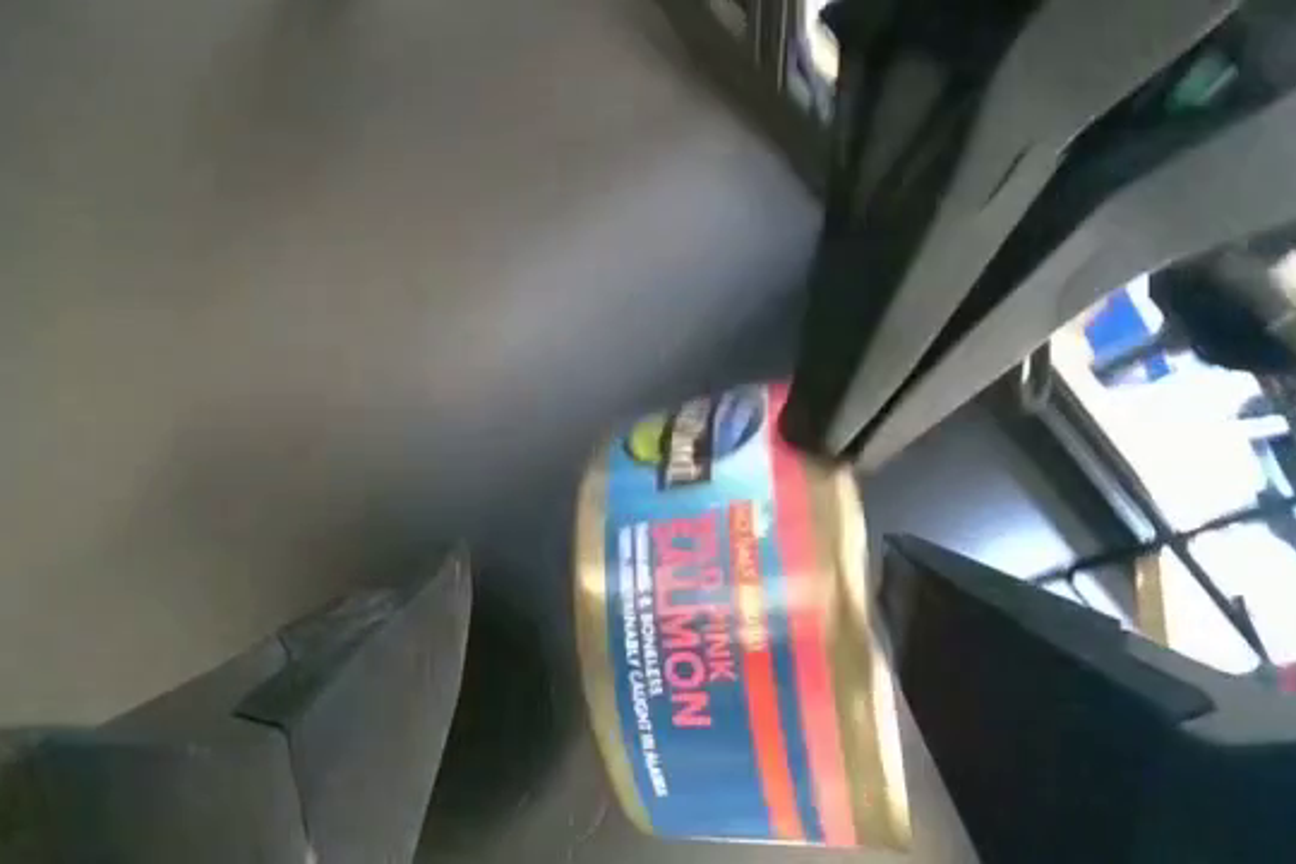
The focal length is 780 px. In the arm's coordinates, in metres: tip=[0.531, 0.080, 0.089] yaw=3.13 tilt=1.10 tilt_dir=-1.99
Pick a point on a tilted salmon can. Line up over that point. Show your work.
Tilted salmon can: pixel (752, 630)
Where the gripper would land: (684, 569)
Offset right in the image ≈ 0.006 m
Offset up in the image ≈ -0.009 m
Image right, in the arm's axes = (cos(yaw), sin(yaw)) = (cos(3.13), sin(3.13)) = (-1.000, 0.012)
Image up, in the arm's axes = (-sin(yaw), cos(yaw)) = (-0.012, -1.000)
Move = offset right * image right + offset up * image up = 0.006 * (-1.000, 0.012) + (-0.009) * (-0.012, -1.000) = (-0.006, 0.009) m
New position = tip + move = (0.531, 0.080) + (-0.006, 0.009) = (0.525, 0.089) m
Length of the move = sqrt((-0.006)^2 + 0.009^2) = 0.011 m
Lined up before the move (within 0.02 m)? 0.011 < 0.02, so yes
